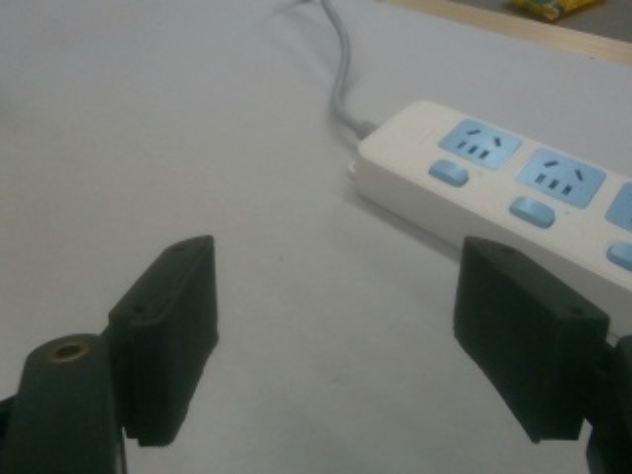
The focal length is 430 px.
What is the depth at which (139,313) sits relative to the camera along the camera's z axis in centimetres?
6.9

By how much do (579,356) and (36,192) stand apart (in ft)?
0.913

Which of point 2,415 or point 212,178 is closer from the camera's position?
point 2,415

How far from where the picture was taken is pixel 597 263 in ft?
0.581

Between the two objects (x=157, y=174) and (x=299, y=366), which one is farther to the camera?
(x=157, y=174)

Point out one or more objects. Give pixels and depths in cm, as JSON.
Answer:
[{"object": "small blue switch", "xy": [532, 212], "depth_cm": 19.2}]

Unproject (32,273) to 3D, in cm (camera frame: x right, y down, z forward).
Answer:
(-14.2, 1.8, 20.9)

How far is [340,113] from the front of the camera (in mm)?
274

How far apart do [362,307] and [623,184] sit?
0.136m

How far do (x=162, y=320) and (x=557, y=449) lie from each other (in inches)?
6.24

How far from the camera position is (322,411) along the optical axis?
167 mm

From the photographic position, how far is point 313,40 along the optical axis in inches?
14.74

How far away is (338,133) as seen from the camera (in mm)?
284

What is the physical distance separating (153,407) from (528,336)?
0.212ft

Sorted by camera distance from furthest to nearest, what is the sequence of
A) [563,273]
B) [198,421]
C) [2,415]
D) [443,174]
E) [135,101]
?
[135,101] → [443,174] → [563,273] → [198,421] → [2,415]

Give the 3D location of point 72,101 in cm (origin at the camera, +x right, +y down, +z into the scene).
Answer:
(-18.3, -10.2, 31.4)

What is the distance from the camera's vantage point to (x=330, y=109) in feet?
0.991

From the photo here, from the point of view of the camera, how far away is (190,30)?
1.280 ft
